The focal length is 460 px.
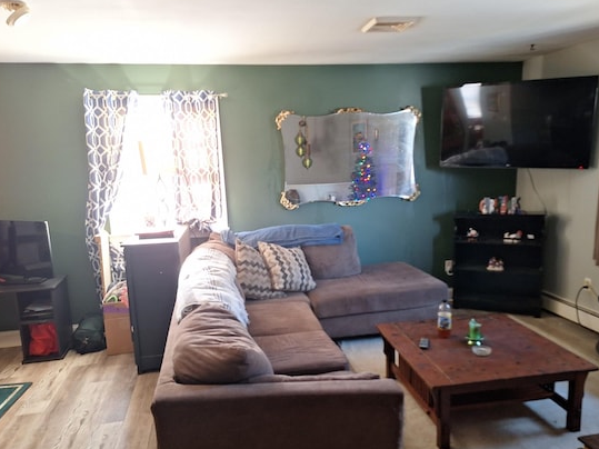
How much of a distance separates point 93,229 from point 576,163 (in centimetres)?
404

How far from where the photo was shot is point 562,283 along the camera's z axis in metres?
4.04

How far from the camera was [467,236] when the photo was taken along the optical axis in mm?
4301

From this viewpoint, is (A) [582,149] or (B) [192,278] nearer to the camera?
(B) [192,278]

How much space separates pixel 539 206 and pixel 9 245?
4631 mm

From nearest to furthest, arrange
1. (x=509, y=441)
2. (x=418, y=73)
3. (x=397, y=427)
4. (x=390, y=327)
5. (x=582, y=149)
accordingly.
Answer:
(x=397, y=427)
(x=509, y=441)
(x=390, y=327)
(x=582, y=149)
(x=418, y=73)

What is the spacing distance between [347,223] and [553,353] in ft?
7.61

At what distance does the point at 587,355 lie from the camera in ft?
10.7

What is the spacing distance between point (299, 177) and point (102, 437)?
2619 mm

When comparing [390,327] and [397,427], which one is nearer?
[397,427]

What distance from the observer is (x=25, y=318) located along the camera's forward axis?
11.6 ft

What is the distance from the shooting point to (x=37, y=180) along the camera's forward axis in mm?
3919

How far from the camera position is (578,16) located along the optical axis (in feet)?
9.50

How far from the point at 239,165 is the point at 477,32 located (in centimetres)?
220

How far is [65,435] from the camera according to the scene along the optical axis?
101 inches

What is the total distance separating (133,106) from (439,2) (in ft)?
8.56

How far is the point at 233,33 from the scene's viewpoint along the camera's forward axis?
3081mm

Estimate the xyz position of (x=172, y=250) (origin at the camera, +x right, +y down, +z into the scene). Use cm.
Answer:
(-89, 19, 327)

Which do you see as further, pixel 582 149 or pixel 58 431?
pixel 582 149

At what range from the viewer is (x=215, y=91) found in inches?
161

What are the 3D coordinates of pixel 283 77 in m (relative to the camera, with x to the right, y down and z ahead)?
(-0.14, -1.33, 4.20)

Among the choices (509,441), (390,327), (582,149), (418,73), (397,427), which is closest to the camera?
(397,427)

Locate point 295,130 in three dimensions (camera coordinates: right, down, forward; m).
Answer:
(-0.04, -0.86, 4.23)
